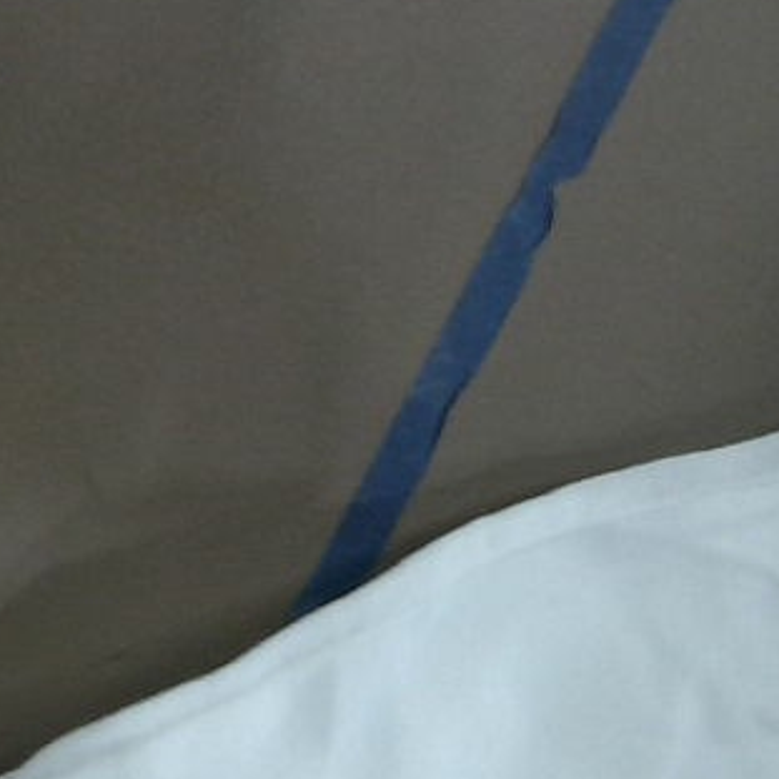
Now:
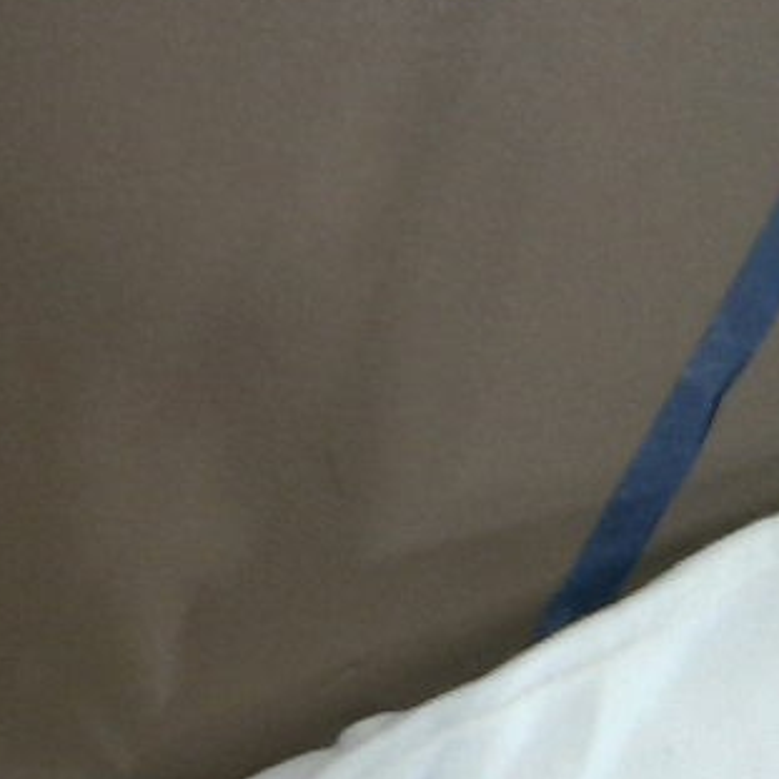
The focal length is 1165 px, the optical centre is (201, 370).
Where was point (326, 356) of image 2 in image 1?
[80, 381]
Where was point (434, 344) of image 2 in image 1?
[180, 368]
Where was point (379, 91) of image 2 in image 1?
[119, 145]
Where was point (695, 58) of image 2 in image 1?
[409, 112]
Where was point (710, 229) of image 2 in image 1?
[429, 261]
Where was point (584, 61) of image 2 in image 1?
[308, 116]
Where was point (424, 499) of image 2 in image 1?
[176, 507]
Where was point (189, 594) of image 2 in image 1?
out of view
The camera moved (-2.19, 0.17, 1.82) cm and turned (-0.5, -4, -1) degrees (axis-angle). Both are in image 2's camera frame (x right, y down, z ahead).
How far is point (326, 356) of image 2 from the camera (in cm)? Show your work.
In image 1: (80, 381)
Lens distortion: small
With the camera's turn undone = (80, 381) rotated by (0.5, 4, 1) degrees = (162, 369)
Shift in x = 162 − 326 = -164 px
Pixels from centre = 162 − 201 = -39 px
Depth = (focal length × move right − pixels from centre × move ahead) / shift = (1165 × (-2.19) − (-39) × 1.82) / (-164) = (-2551.35 − (-70.98)) / (-164) = -2480.37 / (-164) = 15.1 cm
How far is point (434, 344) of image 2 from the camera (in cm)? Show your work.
In image 1: (180, 368)
Lens distortion: small
With the camera's turn undone = (180, 368) rotated by (0.5, 4, 1) degrees = (262, 358)
Shift in x = 262 − 434 = -172 px
Pixels from centre = 262 − 201 = 61 px
Depth = (focal length × move right − pixels from centre × move ahead) / shift = (1165 × (-2.19) − 61 × 1.82) / (-172) = (-2551.35 − 111.02) / (-172) = -2662.37 / (-172) = 15.5 cm
